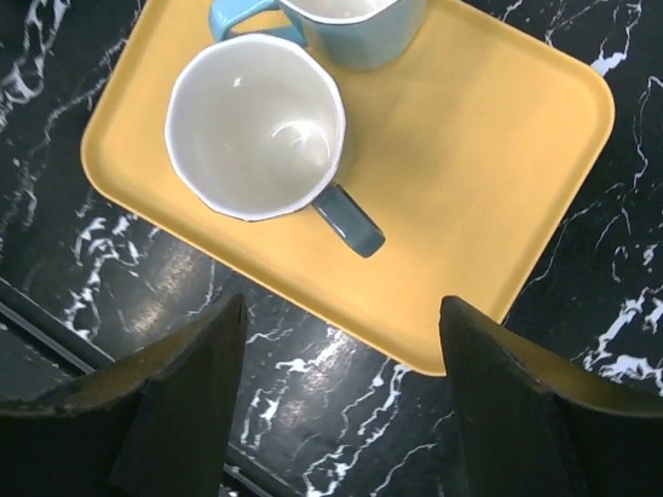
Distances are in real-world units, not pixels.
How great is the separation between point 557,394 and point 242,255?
277 mm

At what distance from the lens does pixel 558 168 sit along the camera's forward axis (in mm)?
298

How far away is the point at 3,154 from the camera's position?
13.85 inches

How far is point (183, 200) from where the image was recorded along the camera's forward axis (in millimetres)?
333

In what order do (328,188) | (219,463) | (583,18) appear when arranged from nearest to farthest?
(219,463)
(328,188)
(583,18)

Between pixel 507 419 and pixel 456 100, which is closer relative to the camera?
pixel 507 419

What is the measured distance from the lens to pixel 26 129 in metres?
0.348

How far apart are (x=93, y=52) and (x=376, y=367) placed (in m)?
0.298

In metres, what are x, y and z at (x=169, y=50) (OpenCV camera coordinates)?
(-0.111, -0.137, 0.326)

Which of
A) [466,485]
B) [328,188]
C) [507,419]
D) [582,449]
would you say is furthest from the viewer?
[466,485]

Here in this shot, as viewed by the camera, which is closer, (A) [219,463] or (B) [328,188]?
(A) [219,463]

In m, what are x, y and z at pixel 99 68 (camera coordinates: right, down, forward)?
(-0.165, -0.128, 0.337)

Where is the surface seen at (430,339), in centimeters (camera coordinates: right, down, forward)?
(6.6, 6.1, 31.6)

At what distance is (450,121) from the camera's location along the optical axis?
0.306 metres

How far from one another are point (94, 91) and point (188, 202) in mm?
106

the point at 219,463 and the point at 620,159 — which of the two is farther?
the point at 620,159

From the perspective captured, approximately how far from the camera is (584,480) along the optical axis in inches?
2.41

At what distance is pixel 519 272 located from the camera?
0.302 metres

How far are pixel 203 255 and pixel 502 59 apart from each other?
0.787 feet

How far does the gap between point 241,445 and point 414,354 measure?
0.467ft

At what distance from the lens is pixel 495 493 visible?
95mm

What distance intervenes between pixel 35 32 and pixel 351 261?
281 mm

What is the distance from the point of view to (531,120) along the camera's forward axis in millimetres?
298
